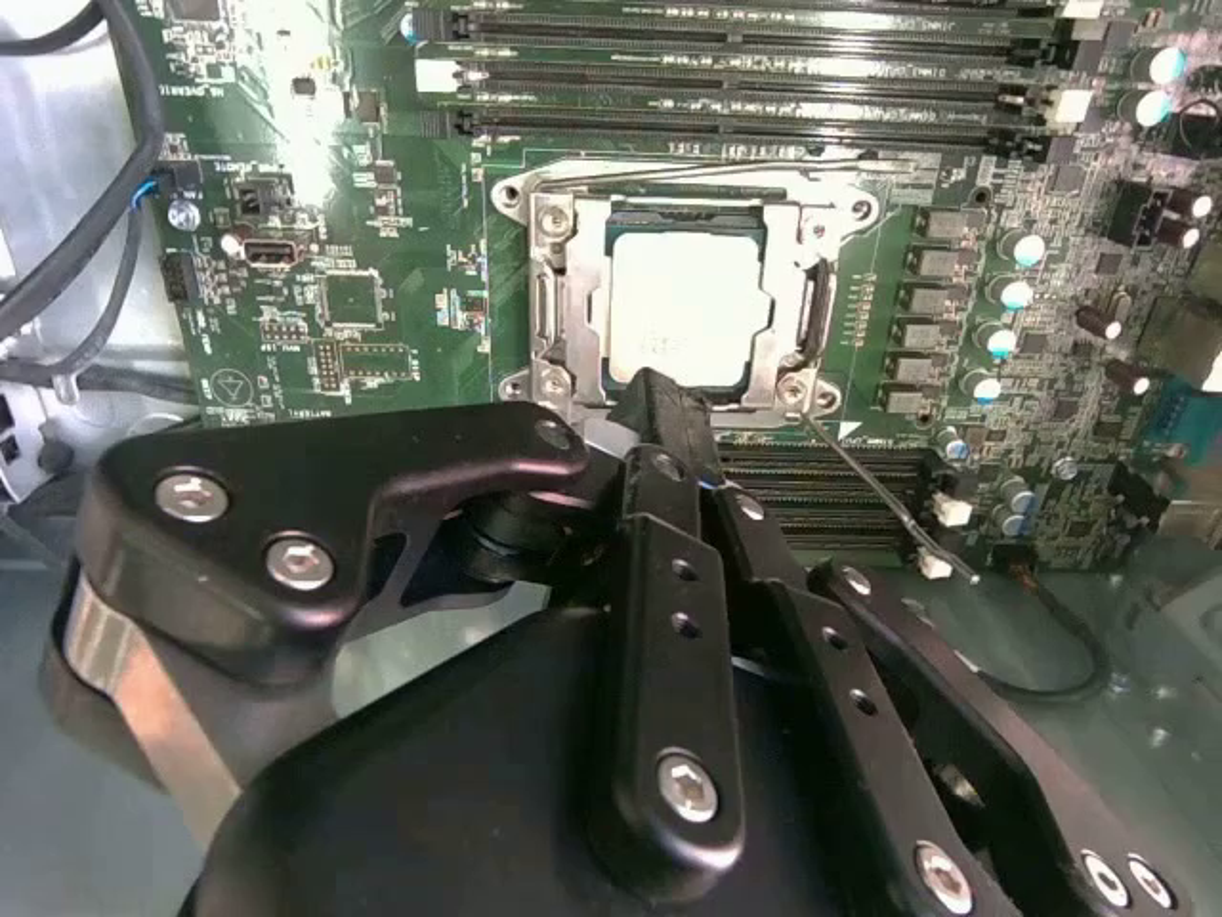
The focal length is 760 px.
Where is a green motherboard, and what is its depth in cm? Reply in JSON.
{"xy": [358, 144], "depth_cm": 19.7}
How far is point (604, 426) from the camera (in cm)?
13.7
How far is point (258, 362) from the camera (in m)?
0.226
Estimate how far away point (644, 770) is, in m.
0.062
